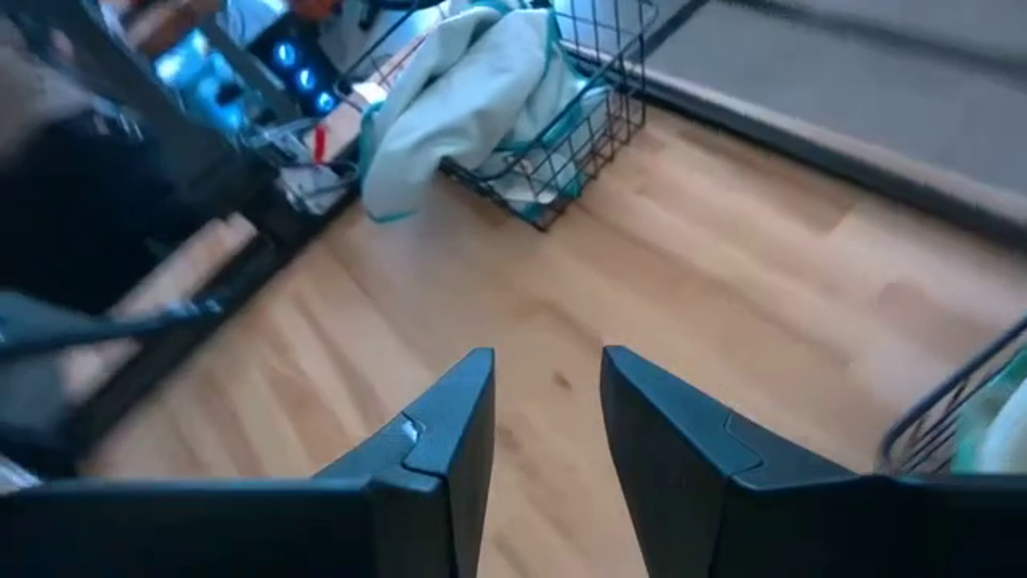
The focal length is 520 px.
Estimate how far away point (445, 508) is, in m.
0.055
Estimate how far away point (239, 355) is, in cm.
58.9
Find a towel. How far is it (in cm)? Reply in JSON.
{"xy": [487, 85], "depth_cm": 45.2}
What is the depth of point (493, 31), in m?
0.480
